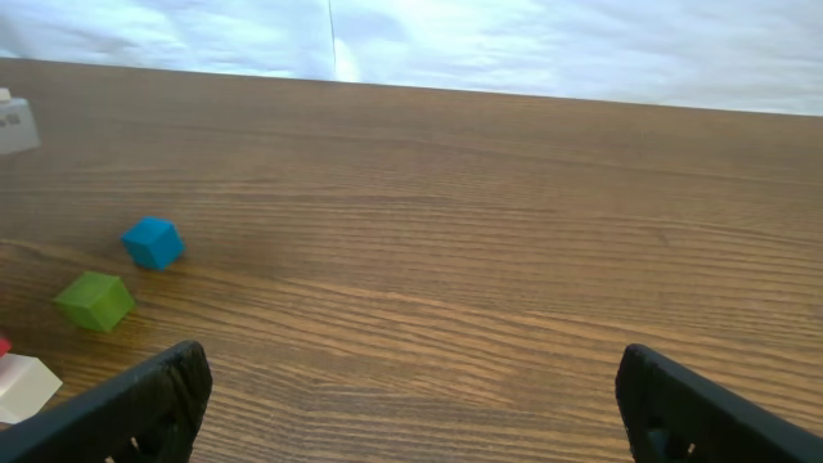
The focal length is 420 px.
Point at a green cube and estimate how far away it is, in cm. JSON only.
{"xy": [95, 302], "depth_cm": 26.0}
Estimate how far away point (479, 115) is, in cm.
51.6
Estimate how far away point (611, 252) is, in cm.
33.1
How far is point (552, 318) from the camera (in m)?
0.28
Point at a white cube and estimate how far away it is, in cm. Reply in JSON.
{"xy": [30, 383], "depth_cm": 22.4}
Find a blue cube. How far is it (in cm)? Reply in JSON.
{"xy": [152, 242], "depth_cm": 30.3}
